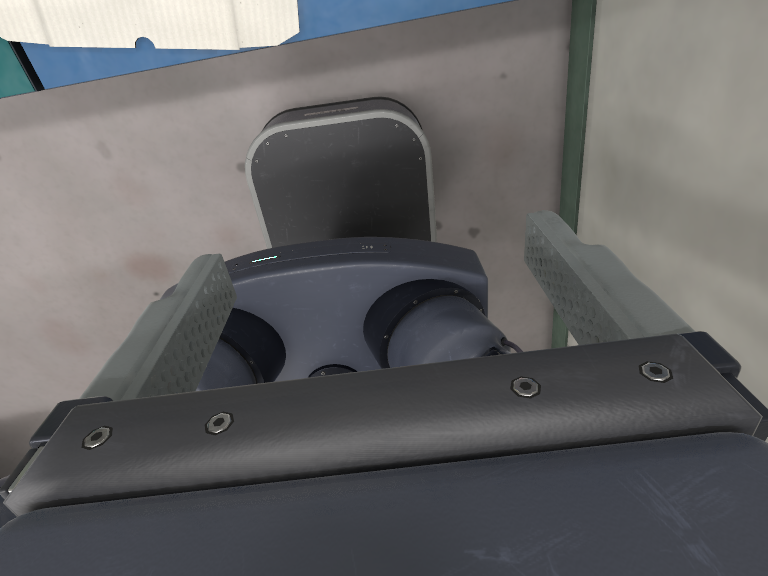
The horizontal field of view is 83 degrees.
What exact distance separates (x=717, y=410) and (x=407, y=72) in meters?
1.317

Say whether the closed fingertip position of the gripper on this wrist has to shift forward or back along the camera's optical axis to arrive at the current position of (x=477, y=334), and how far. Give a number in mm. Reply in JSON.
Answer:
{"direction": "forward", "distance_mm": 331}

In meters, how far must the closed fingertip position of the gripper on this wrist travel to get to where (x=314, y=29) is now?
0.416

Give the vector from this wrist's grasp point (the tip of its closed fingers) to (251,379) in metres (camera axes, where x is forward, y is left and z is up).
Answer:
(0.397, 0.167, -0.129)

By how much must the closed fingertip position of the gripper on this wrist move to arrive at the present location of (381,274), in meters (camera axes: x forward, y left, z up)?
(0.394, 0.000, 0.005)

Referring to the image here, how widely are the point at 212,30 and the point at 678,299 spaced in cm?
96.9

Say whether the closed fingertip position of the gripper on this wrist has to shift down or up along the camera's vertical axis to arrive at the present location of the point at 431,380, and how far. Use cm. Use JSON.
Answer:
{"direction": "down", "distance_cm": 2.8}

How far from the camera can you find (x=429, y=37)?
1180 millimetres

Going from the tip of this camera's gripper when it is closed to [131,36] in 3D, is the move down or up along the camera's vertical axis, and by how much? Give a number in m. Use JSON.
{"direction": "up", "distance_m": 0.257}

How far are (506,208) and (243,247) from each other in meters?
0.899

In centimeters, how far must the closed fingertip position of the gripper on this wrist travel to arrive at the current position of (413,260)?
40.0

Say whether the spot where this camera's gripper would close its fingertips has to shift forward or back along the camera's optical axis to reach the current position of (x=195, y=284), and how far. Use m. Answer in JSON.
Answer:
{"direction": "back", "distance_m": 0.022}

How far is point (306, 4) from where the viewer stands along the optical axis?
0.461 metres

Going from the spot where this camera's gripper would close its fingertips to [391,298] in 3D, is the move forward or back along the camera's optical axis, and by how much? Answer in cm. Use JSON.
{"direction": "forward", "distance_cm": 39.3}

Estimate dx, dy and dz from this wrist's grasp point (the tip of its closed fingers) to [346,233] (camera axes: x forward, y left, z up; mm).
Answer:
(1041, 100, 139)

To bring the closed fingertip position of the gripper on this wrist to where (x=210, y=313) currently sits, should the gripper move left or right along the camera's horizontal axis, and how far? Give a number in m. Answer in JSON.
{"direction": "left", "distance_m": 0.054}

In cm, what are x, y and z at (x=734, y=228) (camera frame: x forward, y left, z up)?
(73.5, -59.1, 10.0)

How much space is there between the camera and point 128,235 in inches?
57.07

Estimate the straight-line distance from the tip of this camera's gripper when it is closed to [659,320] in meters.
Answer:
0.094

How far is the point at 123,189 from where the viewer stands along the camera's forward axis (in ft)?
4.483
